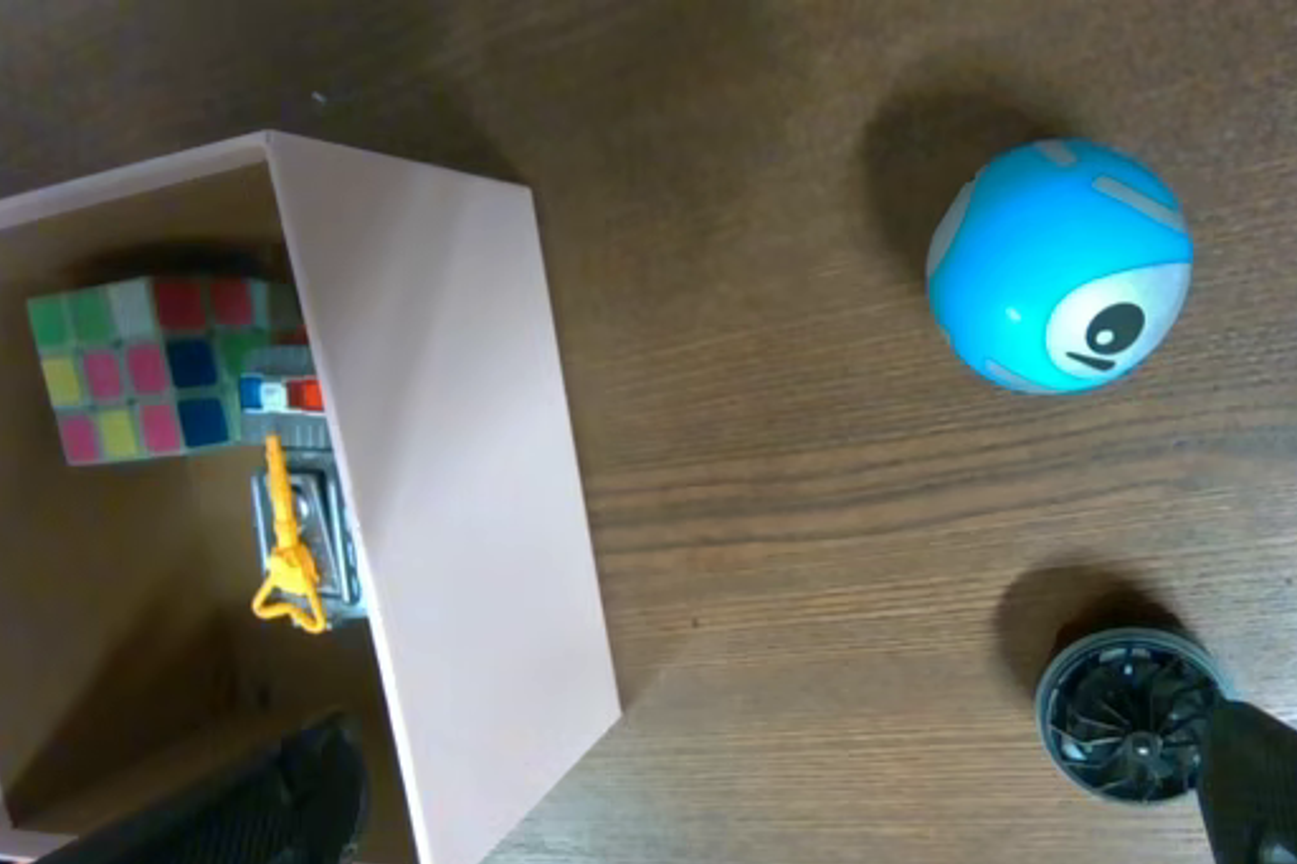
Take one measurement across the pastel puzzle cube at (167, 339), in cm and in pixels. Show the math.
Physical span ≈ 5.5 cm
Edge pixels: (156, 277), (189, 451)
Span in pixels = sqrt((189 - 156)^2 + (451 - 277)^2) = 177 px
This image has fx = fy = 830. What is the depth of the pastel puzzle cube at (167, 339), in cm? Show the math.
Depth = focal length * physical span / span in pixels = 830 * 5.5 / 177 = 25.8 cm
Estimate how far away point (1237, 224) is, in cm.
21.5
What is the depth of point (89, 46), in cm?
31.6
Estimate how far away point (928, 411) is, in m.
0.25
